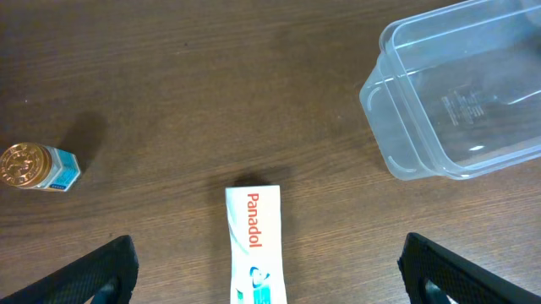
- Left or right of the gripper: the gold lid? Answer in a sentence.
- I'd say left.
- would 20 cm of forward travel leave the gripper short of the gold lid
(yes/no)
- no
